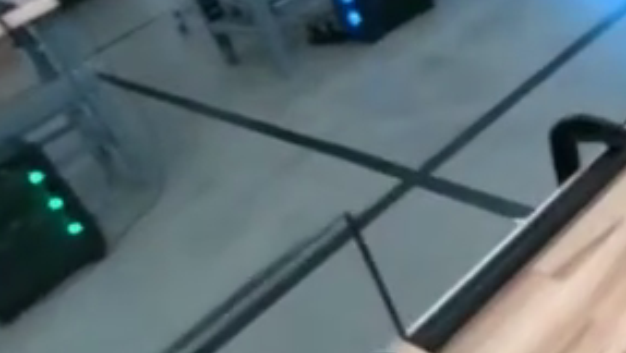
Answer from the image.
What's the distance to the spot at pixel (225, 134) from the camera position? No need to be exact. Answer in a sentence. I'd estimate 3.4 m.
Range to the spot at pixel (42, 201)? No need to be exact. Answer in a sentence. Its depth is about 2.7 m.
Please tell me whether the spot at pixel (607, 7) or the spot at pixel (507, 136) is farther from the camera. Tell me briefly. the spot at pixel (607, 7)
What's the as-the-crow-flies distance from the spot at pixel (607, 7) to the spot at pixel (160, 186)? No need to be exact. Tell me briefly. Close to 2.1 m.
Is the spot at pixel (384, 192) nearer to the camera than the spot at pixel (210, 186), or the other way round? Tell me briefly. Should be the spot at pixel (384, 192).
What's the camera depth reading for the spot at pixel (160, 186)? No need to be exact. Answer in a sentence. It's about 3.2 m away.
